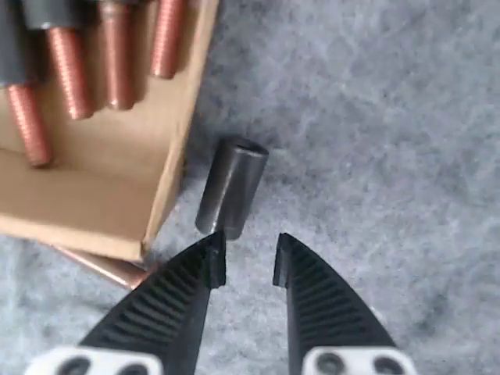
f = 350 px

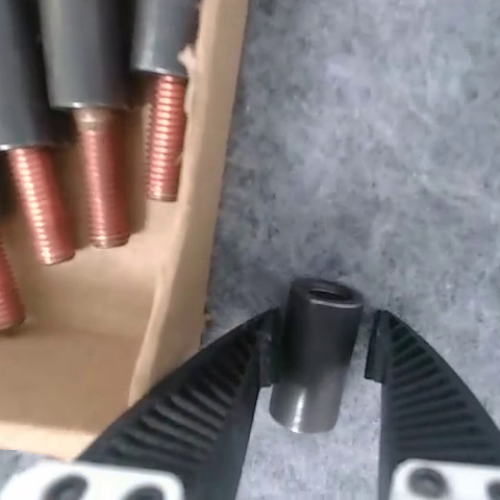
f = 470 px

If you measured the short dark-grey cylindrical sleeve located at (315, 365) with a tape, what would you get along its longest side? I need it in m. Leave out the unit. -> 0.04
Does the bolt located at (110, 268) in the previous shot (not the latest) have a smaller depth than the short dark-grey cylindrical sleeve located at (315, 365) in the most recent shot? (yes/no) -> no
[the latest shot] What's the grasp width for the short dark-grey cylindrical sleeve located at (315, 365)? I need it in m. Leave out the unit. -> 0.02
